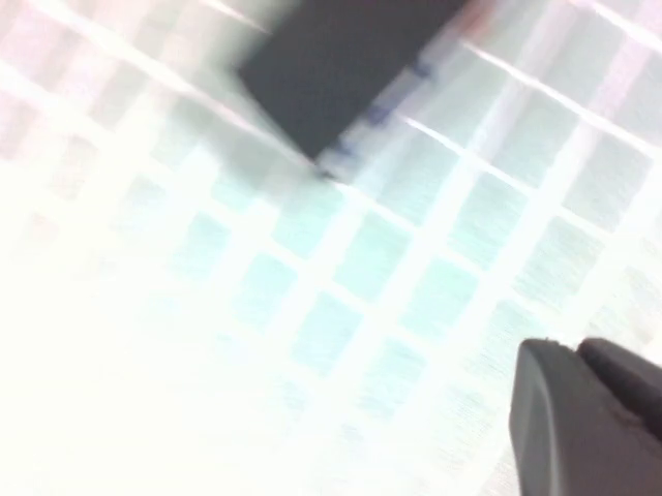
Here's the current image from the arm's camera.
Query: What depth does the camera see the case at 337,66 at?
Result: about 0.285 meters
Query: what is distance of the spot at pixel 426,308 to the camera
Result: about 0.308 meters
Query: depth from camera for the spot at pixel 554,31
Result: about 0.307 meters
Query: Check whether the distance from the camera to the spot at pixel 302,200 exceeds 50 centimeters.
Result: nope
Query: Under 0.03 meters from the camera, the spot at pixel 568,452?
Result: nope
